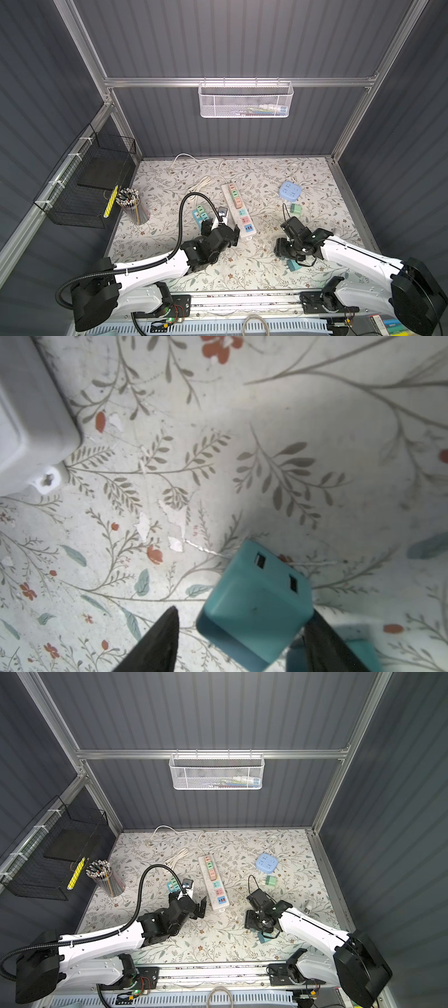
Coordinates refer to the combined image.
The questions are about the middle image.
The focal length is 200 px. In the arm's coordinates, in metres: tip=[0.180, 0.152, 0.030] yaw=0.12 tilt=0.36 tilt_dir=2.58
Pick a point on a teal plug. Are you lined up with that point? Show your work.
Teal plug: pixel (256, 602)
Going straight down, the gripper lands at: (239, 618)
Offset right in the image ≈ 0.010 m
Offset up in the image ≈ 0.014 m
Image right, in the arm's axes = (cos(yaw), sin(yaw)) = (cos(0.12), sin(0.12)) = (0.993, 0.120)
Image up, in the arm's axes = (-sin(yaw), cos(yaw)) = (-0.120, 0.993)
Move = offset right × image right + offset up × image up = 0.010 × (0.993, 0.120) + 0.014 × (-0.120, 0.993) = (0.008, 0.015) m
Goal = tip + move = (0.180, 0.152) + (0.008, 0.015) = (0.188, 0.167) m
Distance to move = √(0.008² + 0.015²) = 0.017 m
Lined up (within 0.02 m)? 0.017 < 0.02, so yes
